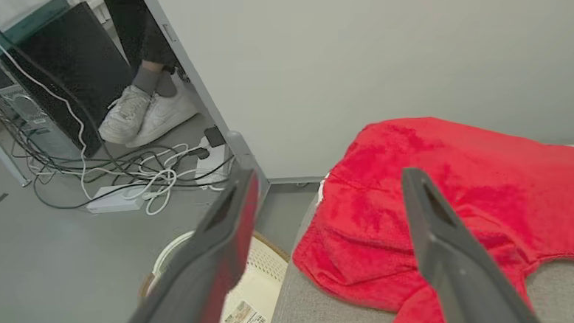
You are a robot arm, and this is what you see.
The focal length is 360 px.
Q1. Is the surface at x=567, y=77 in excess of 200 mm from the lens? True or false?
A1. true

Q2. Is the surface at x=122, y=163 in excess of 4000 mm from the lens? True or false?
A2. false

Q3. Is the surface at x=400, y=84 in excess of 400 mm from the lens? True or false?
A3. true

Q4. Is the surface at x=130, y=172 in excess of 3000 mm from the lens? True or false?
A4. false

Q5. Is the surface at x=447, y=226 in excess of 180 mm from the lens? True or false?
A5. false

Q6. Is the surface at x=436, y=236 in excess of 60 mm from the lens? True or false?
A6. true

